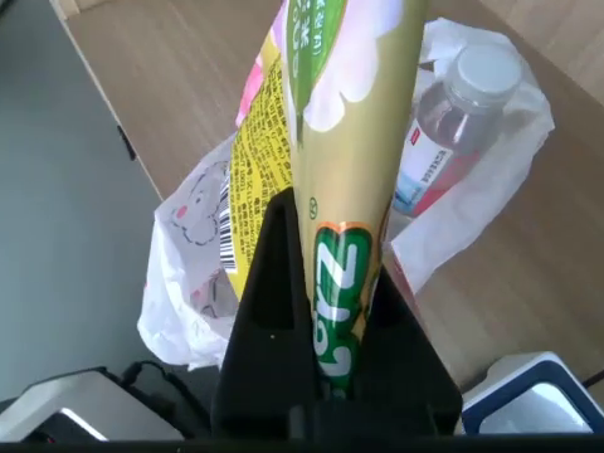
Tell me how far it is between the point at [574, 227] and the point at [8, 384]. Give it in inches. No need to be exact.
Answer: About 46 inches.
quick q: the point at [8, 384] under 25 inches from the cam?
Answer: Nope.
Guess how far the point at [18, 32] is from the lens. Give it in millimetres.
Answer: About 1305 millimetres.
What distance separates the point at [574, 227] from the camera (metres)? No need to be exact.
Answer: About 0.40 metres.
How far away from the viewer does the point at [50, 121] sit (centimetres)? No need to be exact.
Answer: About 118 centimetres.
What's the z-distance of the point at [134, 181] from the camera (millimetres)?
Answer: About 1127 millimetres.
